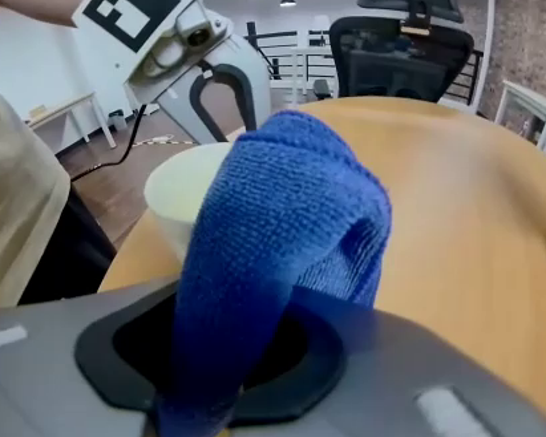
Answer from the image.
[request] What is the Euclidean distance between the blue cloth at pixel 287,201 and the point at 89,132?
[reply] My estimate is 146.7in.
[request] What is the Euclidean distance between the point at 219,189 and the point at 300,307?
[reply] My estimate is 2.2in.
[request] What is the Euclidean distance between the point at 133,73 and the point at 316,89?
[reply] My estimate is 42.4in.
